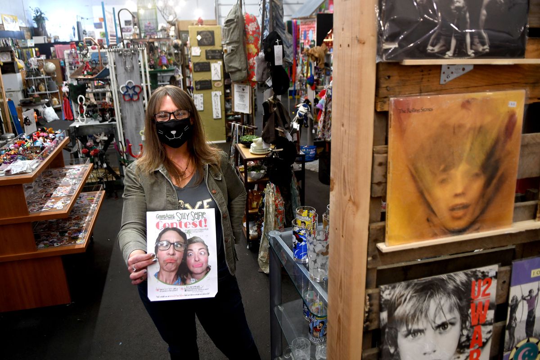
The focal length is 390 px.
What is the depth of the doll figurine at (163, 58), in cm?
838.3
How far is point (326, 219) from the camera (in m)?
1.71
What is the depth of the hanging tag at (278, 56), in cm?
329.7
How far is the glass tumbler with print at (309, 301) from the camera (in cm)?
163.4
